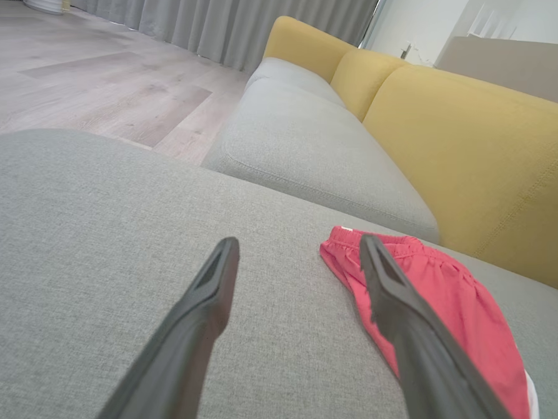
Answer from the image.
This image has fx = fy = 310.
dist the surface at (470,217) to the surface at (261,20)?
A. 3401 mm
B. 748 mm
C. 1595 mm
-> A
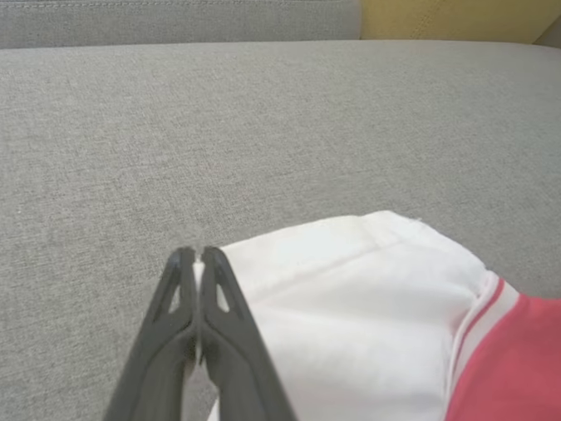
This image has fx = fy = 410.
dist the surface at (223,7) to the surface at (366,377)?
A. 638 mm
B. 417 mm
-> B
